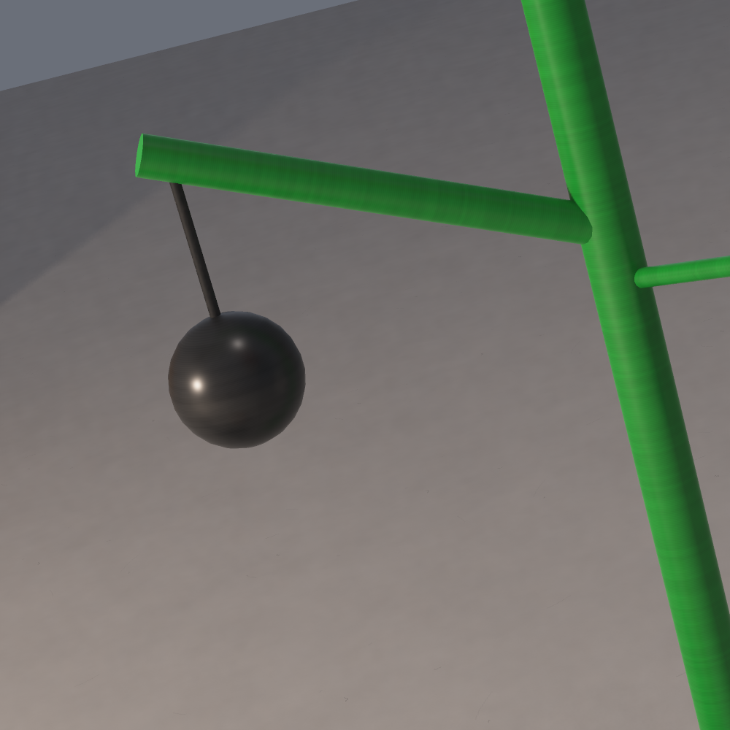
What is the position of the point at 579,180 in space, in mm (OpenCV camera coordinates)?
(67, -58, 612)

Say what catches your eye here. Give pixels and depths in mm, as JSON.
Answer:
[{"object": "ball", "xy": [236, 379], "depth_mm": 587}]

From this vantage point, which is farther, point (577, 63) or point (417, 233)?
point (417, 233)

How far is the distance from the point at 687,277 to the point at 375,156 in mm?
2149

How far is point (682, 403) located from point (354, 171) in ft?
2.878

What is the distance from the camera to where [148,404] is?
1.829 metres

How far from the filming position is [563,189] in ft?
7.280

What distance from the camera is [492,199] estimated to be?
608mm

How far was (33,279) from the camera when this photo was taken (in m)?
2.550

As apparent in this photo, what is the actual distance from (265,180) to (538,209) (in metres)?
0.087

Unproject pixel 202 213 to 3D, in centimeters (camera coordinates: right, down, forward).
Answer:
(-22.3, -20.8, 267.6)

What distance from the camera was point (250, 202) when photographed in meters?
2.657

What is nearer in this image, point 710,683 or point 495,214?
point 495,214

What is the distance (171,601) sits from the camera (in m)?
1.337

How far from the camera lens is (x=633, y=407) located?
2.078 ft

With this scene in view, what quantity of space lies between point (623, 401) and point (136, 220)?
7.124 feet

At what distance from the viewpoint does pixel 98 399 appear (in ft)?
6.206

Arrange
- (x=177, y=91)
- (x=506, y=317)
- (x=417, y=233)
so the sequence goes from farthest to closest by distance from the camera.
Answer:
(x=177, y=91) → (x=417, y=233) → (x=506, y=317)
